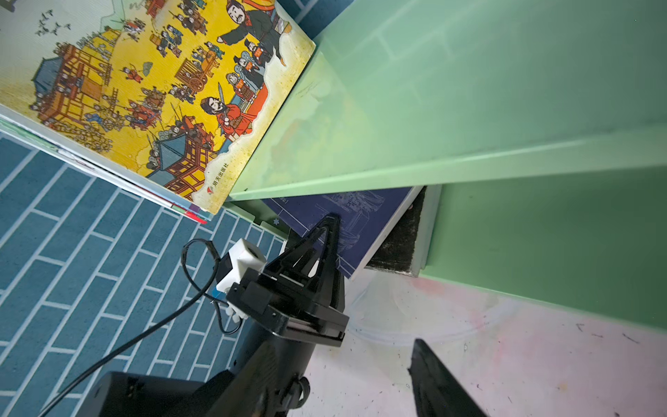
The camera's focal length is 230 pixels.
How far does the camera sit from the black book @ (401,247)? 21.7 cm
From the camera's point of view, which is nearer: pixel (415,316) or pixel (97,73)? Pixel (97,73)
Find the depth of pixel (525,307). 26.4 cm
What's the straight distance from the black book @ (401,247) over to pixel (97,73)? 27.2 cm
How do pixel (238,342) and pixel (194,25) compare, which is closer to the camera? Pixel (194,25)
